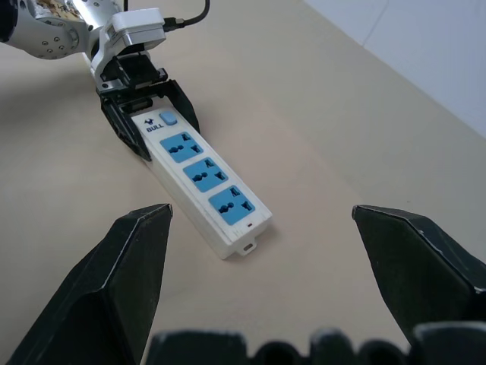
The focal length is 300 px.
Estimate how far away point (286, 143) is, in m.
0.42
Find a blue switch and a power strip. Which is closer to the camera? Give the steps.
Blue switch: pixel (168, 117), depth ≈ 32.8 cm
Power strip: pixel (225, 211), depth ≈ 28.5 cm
Depths: 28.5 < 32.8
Closer: power strip
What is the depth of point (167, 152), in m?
0.30
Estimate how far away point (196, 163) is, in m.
0.30
